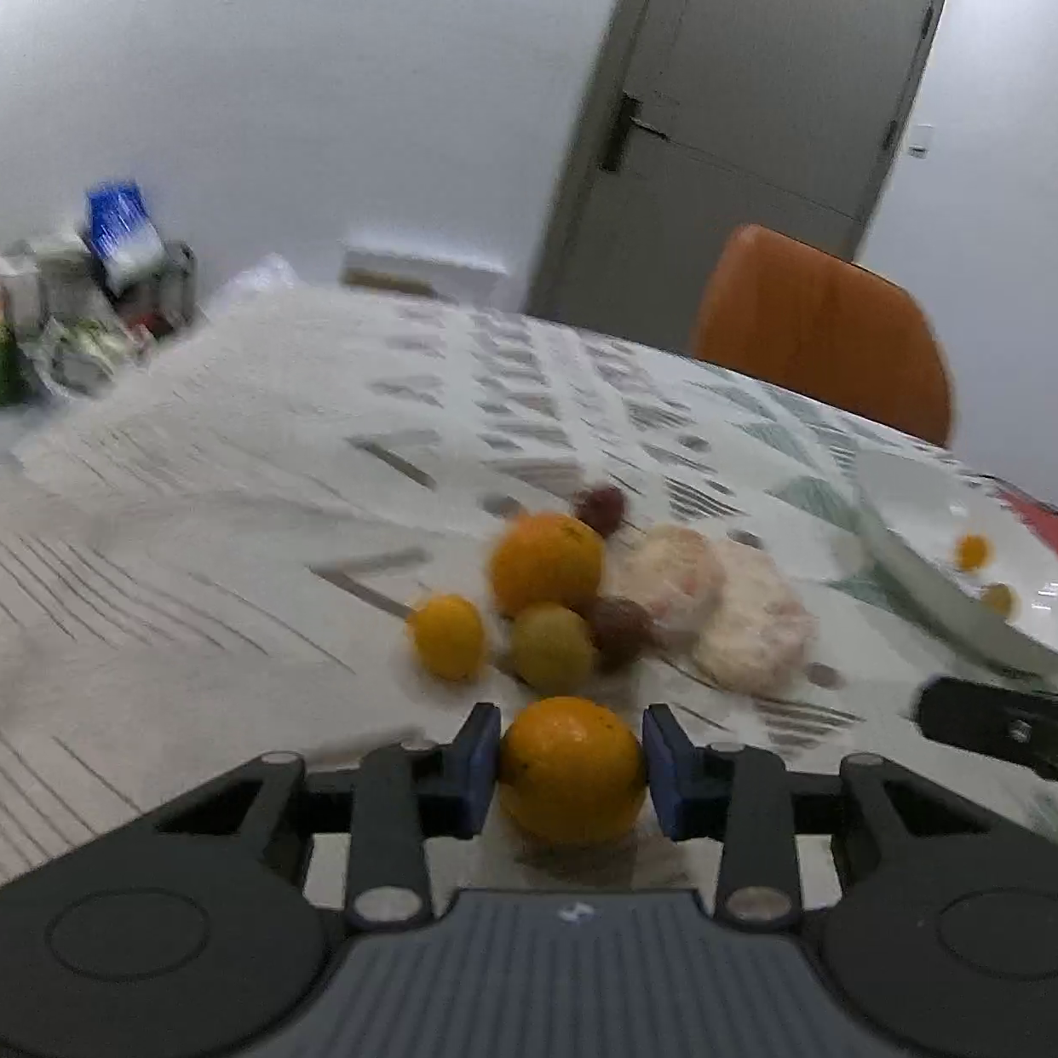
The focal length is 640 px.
In the real world, how wide is the small yellow fruit? Roughly is fine.
2 cm.
Distance of the small yellow fruit from the lens? Roughly is fine.
19 cm.
